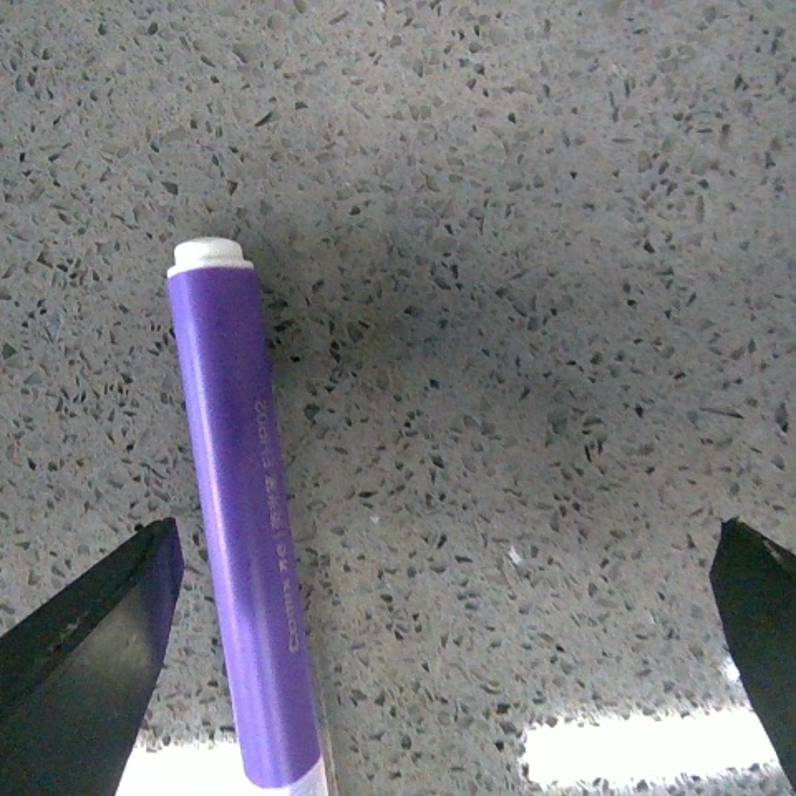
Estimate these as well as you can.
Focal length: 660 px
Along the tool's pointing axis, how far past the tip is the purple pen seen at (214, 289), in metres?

0.032

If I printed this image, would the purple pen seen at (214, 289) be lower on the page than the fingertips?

No.

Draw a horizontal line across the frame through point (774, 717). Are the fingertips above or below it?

Above.

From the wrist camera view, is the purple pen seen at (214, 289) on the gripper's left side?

Yes.

